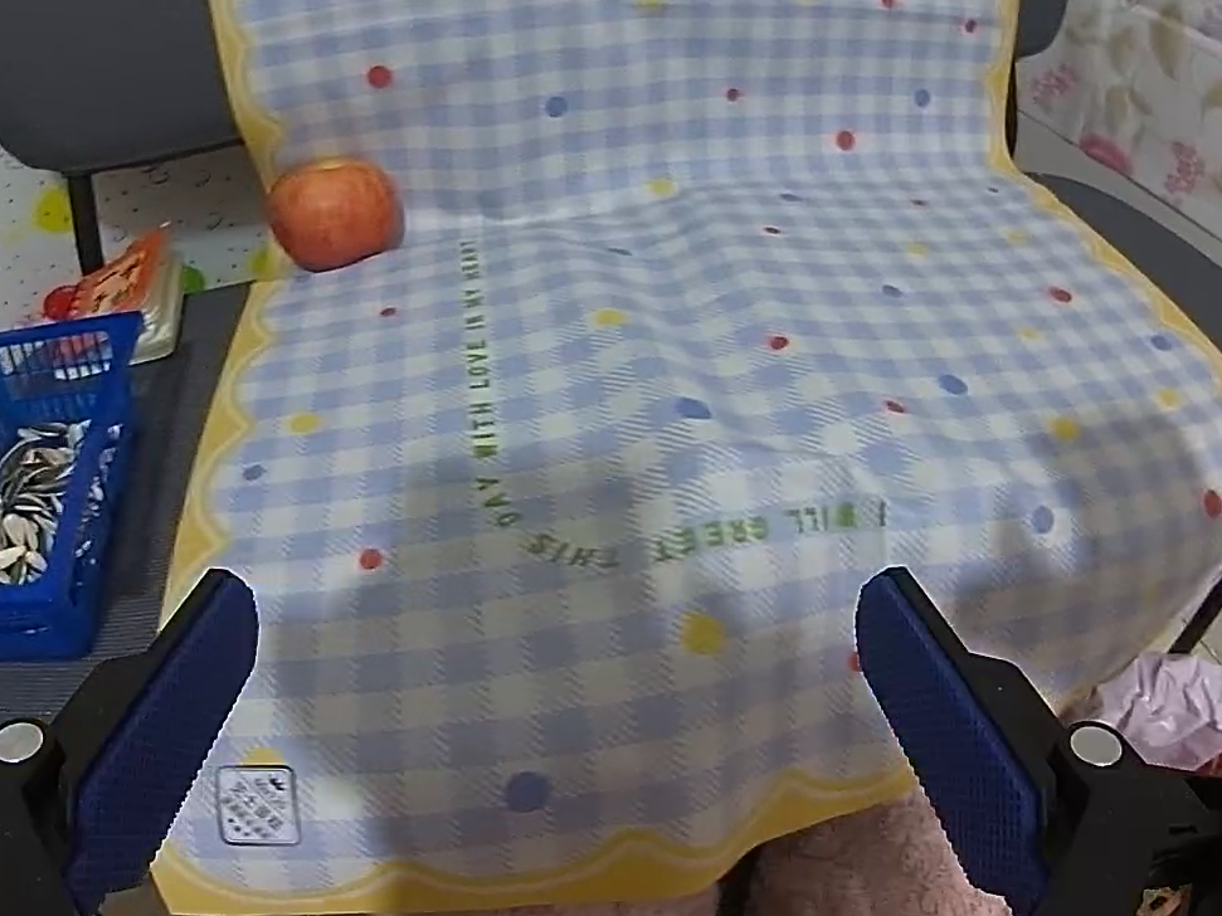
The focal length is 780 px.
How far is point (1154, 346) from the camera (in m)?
0.36
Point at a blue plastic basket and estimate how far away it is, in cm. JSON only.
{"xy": [66, 369], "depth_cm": 33.3}
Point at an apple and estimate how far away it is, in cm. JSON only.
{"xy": [331, 210], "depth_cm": 44.4}
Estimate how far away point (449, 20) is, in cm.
43.1
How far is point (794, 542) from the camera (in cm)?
27.6
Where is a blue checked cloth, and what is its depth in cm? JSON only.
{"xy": [730, 318], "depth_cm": 38.2}
